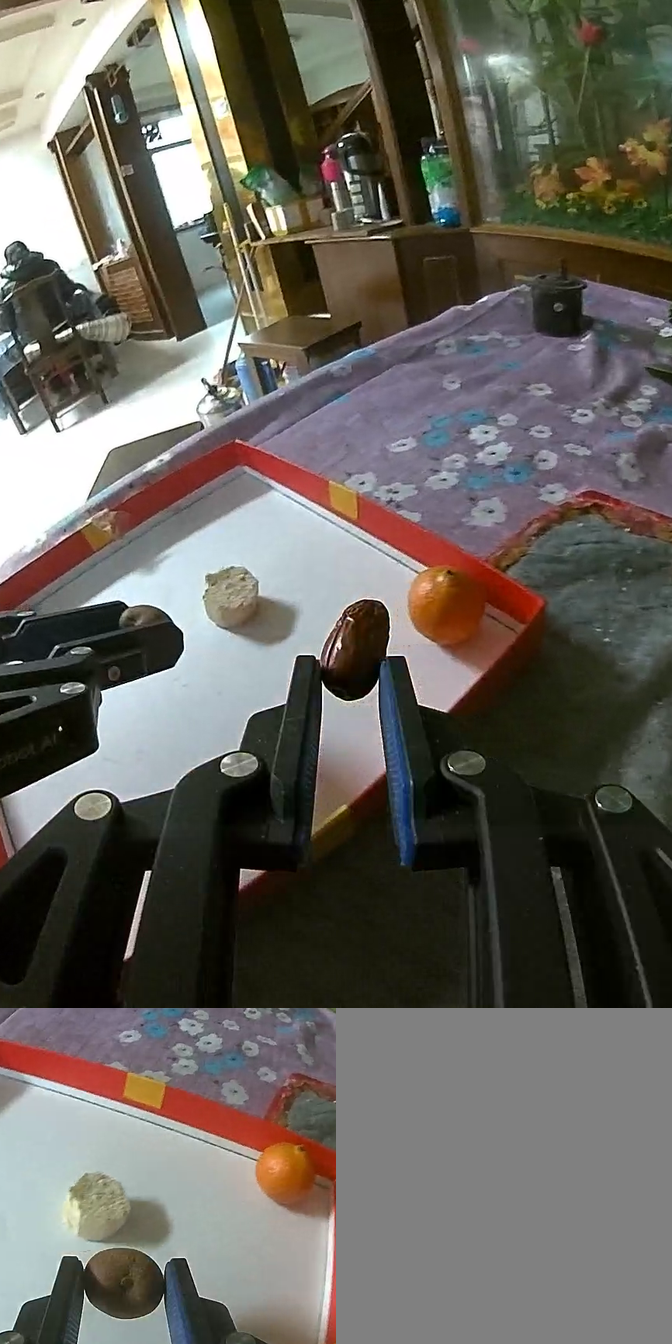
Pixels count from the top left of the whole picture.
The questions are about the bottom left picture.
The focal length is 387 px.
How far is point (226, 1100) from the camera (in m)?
0.27
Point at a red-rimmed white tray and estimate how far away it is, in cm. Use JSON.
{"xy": [58, 1059], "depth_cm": 23.5}
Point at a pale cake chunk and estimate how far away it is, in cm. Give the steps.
Pixel: (97, 1206)
Edge pixels: (71, 1232), (120, 1183)
Size in pixels = √((120 - 71)² + (1232 - 1183)²) = 69 px
True size ≈ 3.3 cm
Distance = focal length × true size / size in pixels = 387 × 3.3 / 69 = 18.5 cm
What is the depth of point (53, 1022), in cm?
30.6
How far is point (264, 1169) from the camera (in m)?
0.20
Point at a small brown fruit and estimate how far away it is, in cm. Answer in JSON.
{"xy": [124, 1291], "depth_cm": 11.2}
